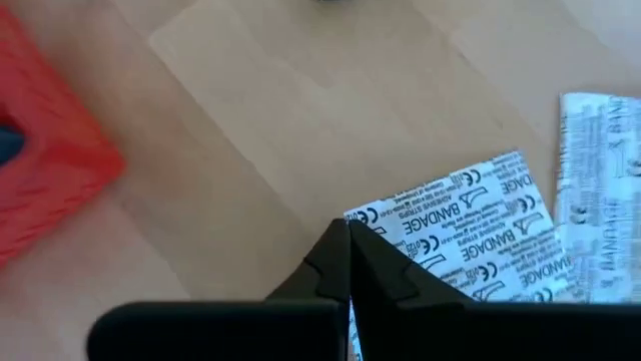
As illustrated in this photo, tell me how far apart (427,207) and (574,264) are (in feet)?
0.197

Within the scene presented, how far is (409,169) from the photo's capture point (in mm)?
125

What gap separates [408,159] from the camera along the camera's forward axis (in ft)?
0.413

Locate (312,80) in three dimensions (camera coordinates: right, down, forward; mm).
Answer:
(-2, -39, 129)

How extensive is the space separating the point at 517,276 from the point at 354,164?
7.5 centimetres

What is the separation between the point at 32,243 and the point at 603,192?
218 mm

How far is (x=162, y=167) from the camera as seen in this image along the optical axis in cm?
12.4

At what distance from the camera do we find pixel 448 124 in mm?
128

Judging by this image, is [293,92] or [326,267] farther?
[293,92]

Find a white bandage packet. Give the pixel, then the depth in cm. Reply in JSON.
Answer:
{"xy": [452, 226], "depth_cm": 12.3}

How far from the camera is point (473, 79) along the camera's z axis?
13.0 centimetres

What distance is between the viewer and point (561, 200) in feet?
0.410

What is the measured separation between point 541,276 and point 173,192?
0.143 meters

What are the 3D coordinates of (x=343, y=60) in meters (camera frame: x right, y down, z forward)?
(0.010, -0.047, 0.130)

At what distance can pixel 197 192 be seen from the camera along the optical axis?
12.3cm

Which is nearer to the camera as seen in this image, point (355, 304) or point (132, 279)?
point (355, 304)

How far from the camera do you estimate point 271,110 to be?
12.7cm
